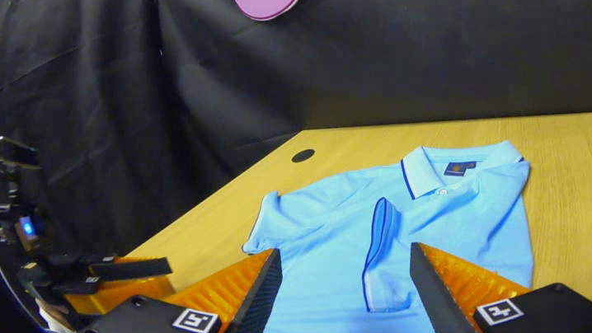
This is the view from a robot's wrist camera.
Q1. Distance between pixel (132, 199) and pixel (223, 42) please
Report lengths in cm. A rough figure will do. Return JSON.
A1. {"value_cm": 64}

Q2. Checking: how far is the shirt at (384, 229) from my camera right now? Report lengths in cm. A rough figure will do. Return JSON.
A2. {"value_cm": 27}

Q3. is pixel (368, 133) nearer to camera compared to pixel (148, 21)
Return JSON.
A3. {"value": true}

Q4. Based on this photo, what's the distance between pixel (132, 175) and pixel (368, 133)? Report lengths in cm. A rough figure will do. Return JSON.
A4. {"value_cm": 76}

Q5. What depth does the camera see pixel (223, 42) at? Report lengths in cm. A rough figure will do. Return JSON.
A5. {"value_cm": 63}

